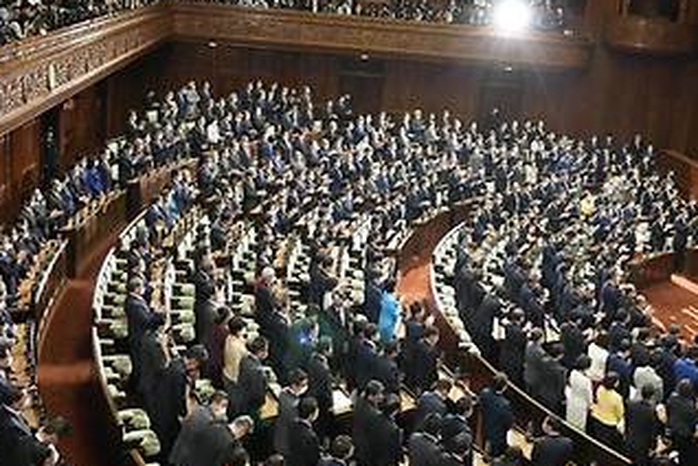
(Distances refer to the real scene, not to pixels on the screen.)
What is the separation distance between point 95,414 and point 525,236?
303 inches

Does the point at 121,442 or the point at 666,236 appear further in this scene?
the point at 666,236

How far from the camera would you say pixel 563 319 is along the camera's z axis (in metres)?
10.00

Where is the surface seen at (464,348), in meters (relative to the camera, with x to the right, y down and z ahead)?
(1.18, 1.17, 9.09)

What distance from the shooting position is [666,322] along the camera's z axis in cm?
1240

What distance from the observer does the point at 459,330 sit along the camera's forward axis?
9539 millimetres

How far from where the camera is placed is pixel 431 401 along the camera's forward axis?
652 cm

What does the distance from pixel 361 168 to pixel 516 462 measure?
878 centimetres

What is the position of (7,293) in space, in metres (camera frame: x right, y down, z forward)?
(-2.97, 0.52, 8.11)

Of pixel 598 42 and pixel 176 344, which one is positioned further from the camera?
pixel 598 42

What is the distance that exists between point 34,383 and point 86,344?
6.04 ft

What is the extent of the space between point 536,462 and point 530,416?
1492 millimetres

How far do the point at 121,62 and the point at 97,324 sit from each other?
22.0 ft

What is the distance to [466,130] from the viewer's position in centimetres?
1950

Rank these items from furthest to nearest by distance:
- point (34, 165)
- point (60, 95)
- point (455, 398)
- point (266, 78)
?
point (266, 78), point (34, 165), point (60, 95), point (455, 398)

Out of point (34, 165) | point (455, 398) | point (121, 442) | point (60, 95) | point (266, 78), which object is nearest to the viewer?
point (121, 442)

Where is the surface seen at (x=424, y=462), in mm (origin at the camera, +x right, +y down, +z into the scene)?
(506, 1506, 5933)

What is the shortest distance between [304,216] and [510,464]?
6.95 meters

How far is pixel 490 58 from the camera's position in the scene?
1863 cm

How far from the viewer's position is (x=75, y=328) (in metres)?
9.15

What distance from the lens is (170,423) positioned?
6585 mm

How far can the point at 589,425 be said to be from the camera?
781cm

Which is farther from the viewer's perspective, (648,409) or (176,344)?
(176,344)
